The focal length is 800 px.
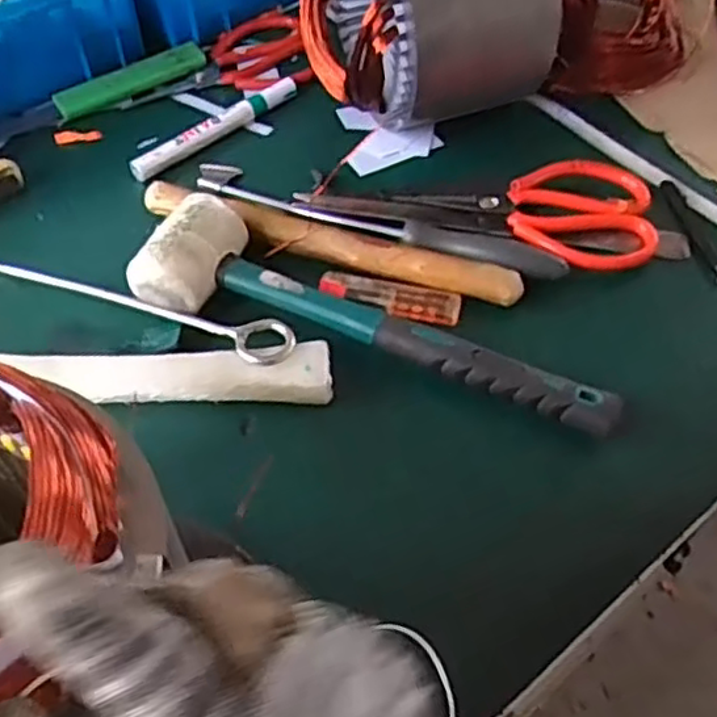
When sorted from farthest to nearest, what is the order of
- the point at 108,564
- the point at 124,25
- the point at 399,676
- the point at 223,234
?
the point at 124,25, the point at 223,234, the point at 108,564, the point at 399,676

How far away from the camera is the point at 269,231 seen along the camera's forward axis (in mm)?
506

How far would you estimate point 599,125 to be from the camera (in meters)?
0.597

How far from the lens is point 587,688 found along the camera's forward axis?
1038 millimetres

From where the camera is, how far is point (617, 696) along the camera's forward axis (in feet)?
3.399

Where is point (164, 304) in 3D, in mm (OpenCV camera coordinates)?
(-111, -31, 461)

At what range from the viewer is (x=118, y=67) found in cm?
62.3

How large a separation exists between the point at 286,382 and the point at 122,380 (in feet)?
0.293

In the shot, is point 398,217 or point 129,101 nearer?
point 398,217

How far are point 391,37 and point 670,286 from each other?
9.24 inches

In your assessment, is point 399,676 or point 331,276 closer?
point 399,676

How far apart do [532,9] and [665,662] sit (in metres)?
0.897

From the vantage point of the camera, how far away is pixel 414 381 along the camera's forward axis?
44.7cm

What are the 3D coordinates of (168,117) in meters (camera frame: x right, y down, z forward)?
(-0.142, -0.181, 0.607)

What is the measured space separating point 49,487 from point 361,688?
102 mm

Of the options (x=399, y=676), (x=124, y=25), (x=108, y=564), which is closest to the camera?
(x=399, y=676)

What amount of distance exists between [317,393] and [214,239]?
0.114 meters

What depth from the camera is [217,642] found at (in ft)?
0.603

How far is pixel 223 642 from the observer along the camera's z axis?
184 mm

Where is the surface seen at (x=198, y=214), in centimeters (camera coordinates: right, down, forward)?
(-9.4, -8.5, 47.6)

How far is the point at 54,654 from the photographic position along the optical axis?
169 millimetres

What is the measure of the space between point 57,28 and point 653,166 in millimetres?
431

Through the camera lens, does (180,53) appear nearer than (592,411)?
No
